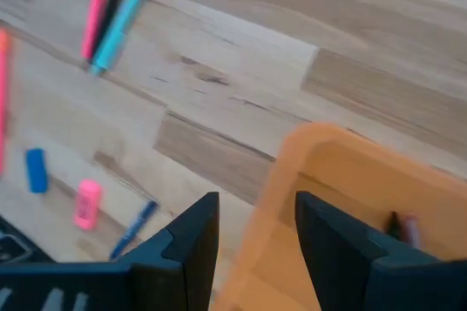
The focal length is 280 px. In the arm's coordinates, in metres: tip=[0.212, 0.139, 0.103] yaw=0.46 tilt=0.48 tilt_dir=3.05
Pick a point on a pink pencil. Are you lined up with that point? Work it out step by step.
Pink pencil: pixel (3, 37)
Going straight down, the gripper lands at: (311, 164)
Offset right in the image ≈ -0.347 m
Offset up in the image ≈ 0.128 m
Image right, in the arm's axes = (cos(yaw), sin(yaw)) = (cos(0.46), sin(0.46)) = (0.896, 0.444)
Image up, in the arm's axes = (-sin(yaw), cos(yaw)) = (-0.444, 0.896)
Move = offset right × image right + offset up × image up = -0.347 × (0.896, 0.444) + 0.128 × (-0.444, 0.896) = (-0.368, -0.039) m
New position = tip + move = (0.212, 0.139) + (-0.368, -0.039) = (-0.156, 0.100) m
Length of the move = √((-0.368)² + (-0.039)²) = 0.370 m
Lined up (within 0.02 m)? 0.370 ≥ 0.02, so no
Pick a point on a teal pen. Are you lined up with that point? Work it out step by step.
Teal pen: pixel (107, 50)
Going straight down, the gripper lands at: (311, 164)
Offset right in the image ≈ -0.195 m
Offset up in the image ≈ 0.100 m
Image right, in the arm's axes = (cos(yaw), sin(yaw)) = (cos(0.46), sin(0.46)) = (0.896, 0.444)
Image up, in the arm's axes = (-sin(yaw), cos(yaw)) = (-0.444, 0.896)
Move = offset right × image right + offset up × image up = -0.195 × (0.896, 0.444) + 0.100 × (-0.444, 0.896) = (-0.219, 0.003) m
New position = tip + move = (0.212, 0.139) + (-0.219, 0.003) = (-0.007, 0.142) m
Length of the move = √((-0.219)² + 0.003²) = 0.219 m
Lined up (within 0.02 m)? 0.219 ≥ 0.02, so no
